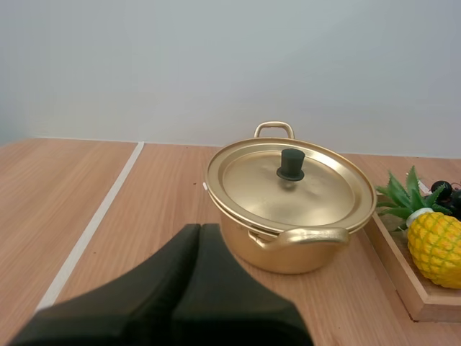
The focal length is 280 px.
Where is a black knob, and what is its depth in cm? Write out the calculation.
Location: (292, 164)
Opposite edges: (290, 181), (291, 148)
Apparent span = √((291 − 290)² + (181 − 148)²) = 33 px
Real span ≈ 3.4 cm
Depth = focal length × real span / apparent span = 280 × 3.4 / 33 = 28.8 cm
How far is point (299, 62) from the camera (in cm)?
41.7
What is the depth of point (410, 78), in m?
0.429
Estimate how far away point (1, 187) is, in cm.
36.1
